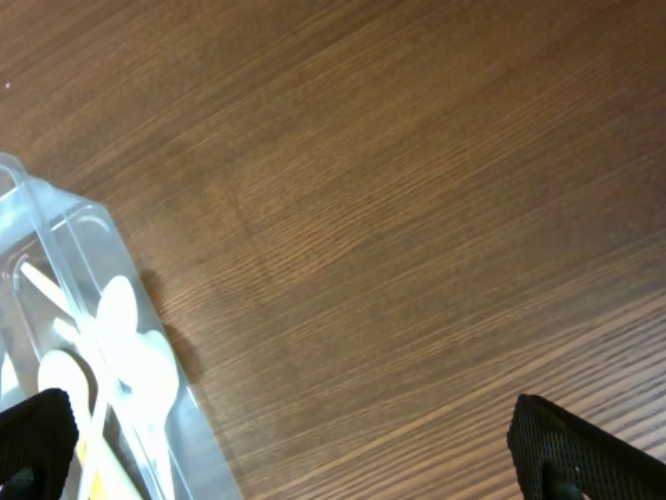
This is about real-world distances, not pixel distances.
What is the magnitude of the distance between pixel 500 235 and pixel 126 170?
0.932 feet

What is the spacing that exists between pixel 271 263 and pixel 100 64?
22.6 centimetres

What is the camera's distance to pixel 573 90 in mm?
312

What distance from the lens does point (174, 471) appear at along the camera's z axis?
321 millimetres

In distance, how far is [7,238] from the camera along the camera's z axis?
0.336 metres

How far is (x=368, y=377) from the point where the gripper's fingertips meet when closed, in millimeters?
226

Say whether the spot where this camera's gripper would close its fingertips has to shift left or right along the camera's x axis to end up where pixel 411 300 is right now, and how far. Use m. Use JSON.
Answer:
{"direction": "right", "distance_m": 0.061}

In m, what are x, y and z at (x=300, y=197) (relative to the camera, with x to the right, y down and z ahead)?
(-0.024, -0.038, 0.328)

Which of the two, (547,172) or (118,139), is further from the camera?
(118,139)

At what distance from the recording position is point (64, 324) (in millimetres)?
342

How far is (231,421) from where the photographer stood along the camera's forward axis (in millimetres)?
320

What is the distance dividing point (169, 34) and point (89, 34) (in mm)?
76

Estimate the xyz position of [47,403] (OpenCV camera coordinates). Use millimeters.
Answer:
(-54, 29, 81)

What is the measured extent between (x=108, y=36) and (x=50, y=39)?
5.8 cm

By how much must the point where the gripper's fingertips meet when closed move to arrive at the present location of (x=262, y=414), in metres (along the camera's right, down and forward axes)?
(-0.041, 0.083, 0.223)

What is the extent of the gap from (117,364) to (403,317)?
21.8 cm

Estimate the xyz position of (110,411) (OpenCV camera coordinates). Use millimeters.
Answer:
(-170, 124, 329)

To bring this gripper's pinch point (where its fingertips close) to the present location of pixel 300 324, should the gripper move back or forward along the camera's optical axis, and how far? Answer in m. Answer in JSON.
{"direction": "forward", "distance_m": 0.226}

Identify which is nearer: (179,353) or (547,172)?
(547,172)

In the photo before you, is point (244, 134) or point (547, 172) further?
point (244, 134)

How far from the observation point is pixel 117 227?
1.131 feet

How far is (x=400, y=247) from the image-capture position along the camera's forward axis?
316 millimetres

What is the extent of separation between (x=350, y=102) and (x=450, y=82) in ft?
0.231

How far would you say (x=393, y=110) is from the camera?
0.325m

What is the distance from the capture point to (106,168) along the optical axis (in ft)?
1.150
